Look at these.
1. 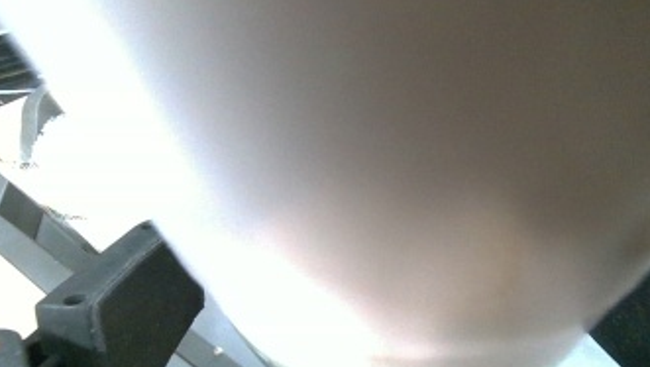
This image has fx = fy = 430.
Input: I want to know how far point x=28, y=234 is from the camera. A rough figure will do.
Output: 17 centimetres
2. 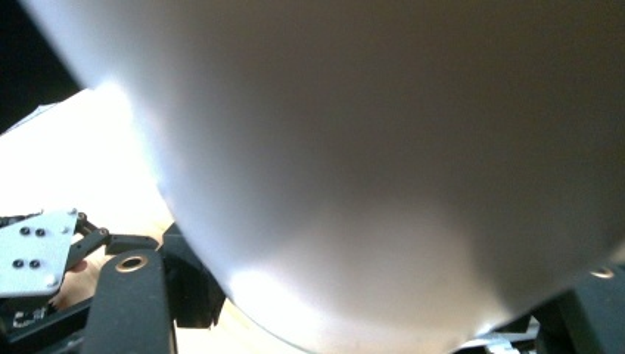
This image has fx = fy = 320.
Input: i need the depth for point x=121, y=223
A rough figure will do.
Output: 32 centimetres
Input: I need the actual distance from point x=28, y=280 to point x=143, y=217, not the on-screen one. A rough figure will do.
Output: 10 centimetres
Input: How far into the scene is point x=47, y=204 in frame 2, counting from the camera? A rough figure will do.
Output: 34 centimetres
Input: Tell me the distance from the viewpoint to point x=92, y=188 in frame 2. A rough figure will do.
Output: 35 centimetres
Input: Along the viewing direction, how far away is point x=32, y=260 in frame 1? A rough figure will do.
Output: 16 centimetres
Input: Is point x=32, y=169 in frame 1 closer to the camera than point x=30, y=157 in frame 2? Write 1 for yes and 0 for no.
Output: 1
